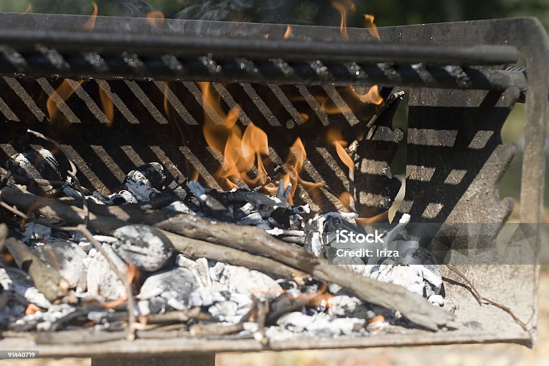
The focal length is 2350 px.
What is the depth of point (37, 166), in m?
2.02
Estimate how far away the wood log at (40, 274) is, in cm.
186.3
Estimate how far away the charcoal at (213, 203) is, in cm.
197.4
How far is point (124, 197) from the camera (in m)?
2.00
